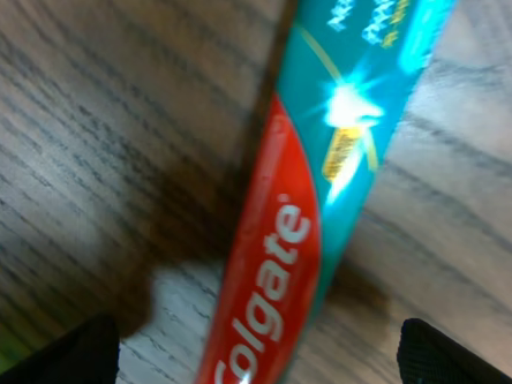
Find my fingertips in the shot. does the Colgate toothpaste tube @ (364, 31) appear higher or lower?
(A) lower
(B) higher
(B) higher
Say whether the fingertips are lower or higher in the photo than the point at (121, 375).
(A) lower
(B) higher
(B) higher
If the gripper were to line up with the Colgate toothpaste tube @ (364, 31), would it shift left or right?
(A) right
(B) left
(A) right
